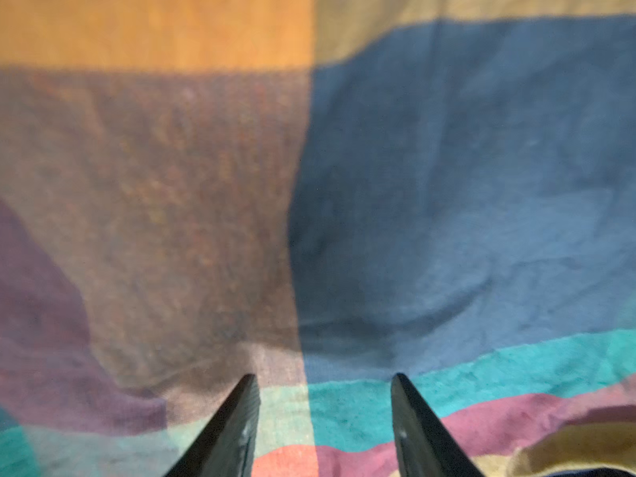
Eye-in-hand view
The surface at (x=433, y=204) and the cloth located at (x=482, y=165) sit about 1.5 cm from each other.
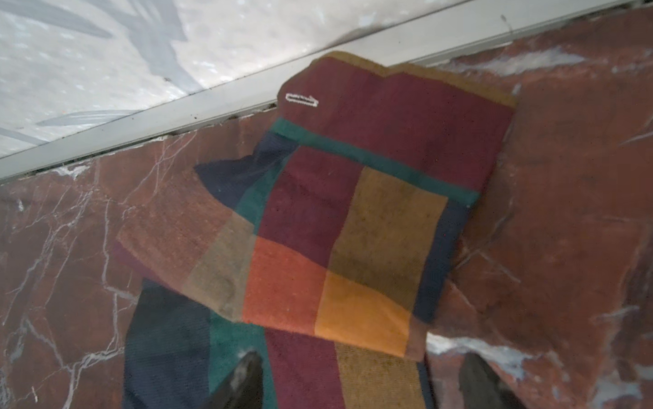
The surface at (x=605, y=226) and the surface at (x=196, y=392) sit about 19.7 cm from each other.
